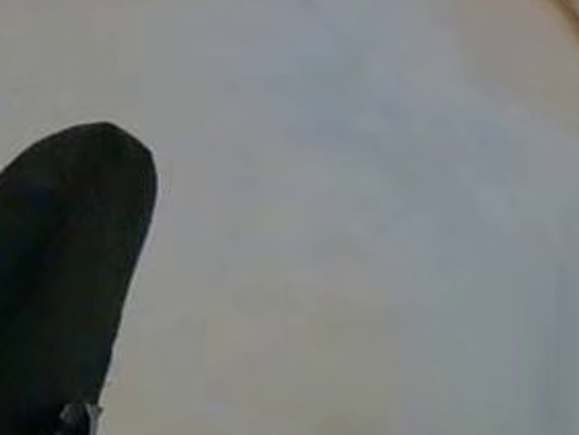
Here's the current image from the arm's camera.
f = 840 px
Please tell me the depth of the spot at pixel [120, 225] as seen from the camera. (in m) Roughly is fine. Just the number.
0.09
Checking: how far is the spot at pixel [120, 225] from the spot at pixel [270, 266] (m)? Roughly is fine. Just the number.
0.21
Let me know the depth of the spot at pixel [270, 266]. (in m) Roughly is fine. Just the number.
0.30
What's the z-distance of the spot at pixel [483, 198] from the camera (m)? Roughly is fine. Just the number.
0.30
Check if the spot at pixel [120, 159] is closer to camera than the spot at pixel [176, 64]. Yes or no?
Yes.
For this image, determine the depth of the spot at pixel [326, 153]. (in m) Roughly is fine. Just the number.
0.32
Along the viewing direction, how far away is the spot at pixel [522, 64] (m)? Roughly is fine. Just the number.
0.33
